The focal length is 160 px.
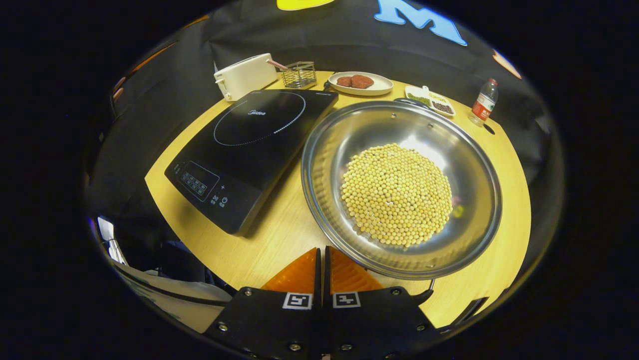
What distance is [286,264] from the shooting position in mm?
173

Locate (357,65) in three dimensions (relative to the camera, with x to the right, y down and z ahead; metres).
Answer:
(0.149, -0.549, 0.473)

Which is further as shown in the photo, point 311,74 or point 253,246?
point 311,74

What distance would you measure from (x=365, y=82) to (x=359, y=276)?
21.50 inches

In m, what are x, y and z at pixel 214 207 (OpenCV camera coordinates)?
(-0.130, 0.032, 0.163)

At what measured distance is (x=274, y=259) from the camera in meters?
0.18

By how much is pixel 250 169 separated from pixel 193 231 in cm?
16.3

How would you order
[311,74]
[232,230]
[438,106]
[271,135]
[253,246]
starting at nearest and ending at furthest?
1. [232,230]
2. [253,246]
3. [271,135]
4. [438,106]
5. [311,74]

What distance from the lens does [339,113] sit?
20.7 centimetres

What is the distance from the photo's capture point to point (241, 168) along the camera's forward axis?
195mm

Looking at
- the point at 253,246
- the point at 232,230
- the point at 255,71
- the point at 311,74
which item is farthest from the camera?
the point at 311,74

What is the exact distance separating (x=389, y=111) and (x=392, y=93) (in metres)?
0.28

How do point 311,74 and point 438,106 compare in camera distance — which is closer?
point 438,106

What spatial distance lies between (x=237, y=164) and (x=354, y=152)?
167 mm

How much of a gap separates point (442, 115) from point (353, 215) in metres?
0.42

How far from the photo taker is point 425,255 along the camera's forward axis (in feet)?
0.45

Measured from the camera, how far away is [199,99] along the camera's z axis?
2.182 ft

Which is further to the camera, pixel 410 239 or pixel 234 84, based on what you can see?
pixel 234 84

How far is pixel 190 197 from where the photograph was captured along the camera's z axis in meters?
0.17

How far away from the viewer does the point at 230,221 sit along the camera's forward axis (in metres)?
0.15

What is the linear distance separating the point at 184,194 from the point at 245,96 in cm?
33.3

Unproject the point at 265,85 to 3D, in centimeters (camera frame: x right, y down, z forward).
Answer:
(-20.9, -42.5, 47.8)

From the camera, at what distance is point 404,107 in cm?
20.8
